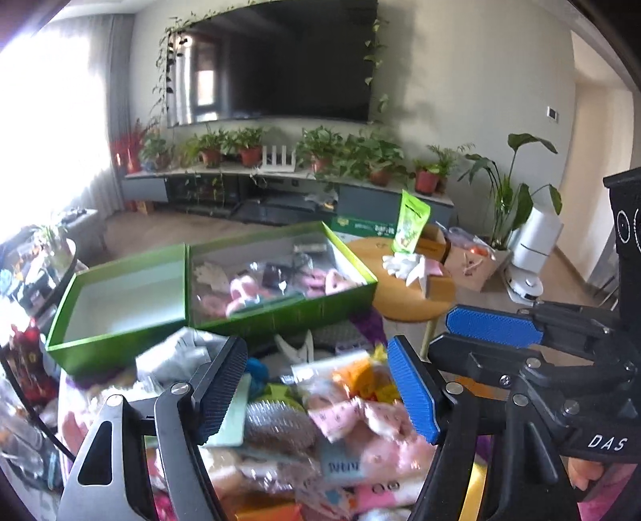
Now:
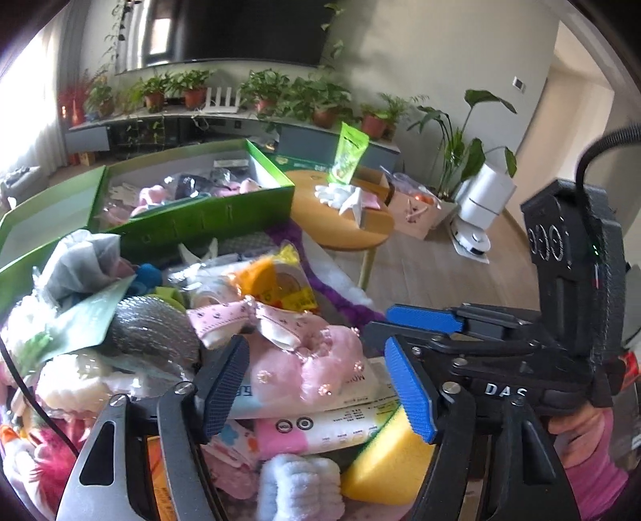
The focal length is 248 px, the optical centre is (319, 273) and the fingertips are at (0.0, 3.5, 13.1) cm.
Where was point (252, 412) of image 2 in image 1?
[357, 481]
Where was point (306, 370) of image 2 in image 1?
[403, 452]
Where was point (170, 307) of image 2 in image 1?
[295, 410]
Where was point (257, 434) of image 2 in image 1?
[357, 496]
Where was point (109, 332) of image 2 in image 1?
[245, 433]
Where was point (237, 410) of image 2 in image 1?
[344, 480]
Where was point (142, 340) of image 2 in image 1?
[275, 438]
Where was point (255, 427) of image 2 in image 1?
[356, 491]
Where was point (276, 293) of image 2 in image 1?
[372, 387]
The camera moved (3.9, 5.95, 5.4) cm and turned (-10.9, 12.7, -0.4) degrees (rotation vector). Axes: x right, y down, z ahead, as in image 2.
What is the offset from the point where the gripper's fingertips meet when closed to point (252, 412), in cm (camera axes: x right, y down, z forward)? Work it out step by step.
In image 1: (357, 481)
Lens distortion: too large to triangulate
Estimated depth ≈ 14.9 cm
Right of the camera ≈ -4.6 cm
Down from the camera ≈ 9.6 cm
From the fingertips = (right, down, depth) - fingertips = (-4.6, 9.6, 14.9) - (0.0, 3.5, 13.1) = (-4.6, 6.1, 1.8) cm
Is that point where the fingertips would close? no
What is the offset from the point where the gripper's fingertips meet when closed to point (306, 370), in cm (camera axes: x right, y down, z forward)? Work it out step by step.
In image 1: (403, 452)
Lens distortion: too large to triangulate
Estimated depth ≈ 15.2 cm
Right of the camera ≈ -0.8 cm
Down from the camera ≈ 6.3 cm
From the fingertips = (right, down, depth) - fingertips = (-0.8, 6.3, 15.2) - (0.0, 3.5, 13.1) = (-0.8, 2.8, 2.1) cm
Is that point where the fingertips would close? no
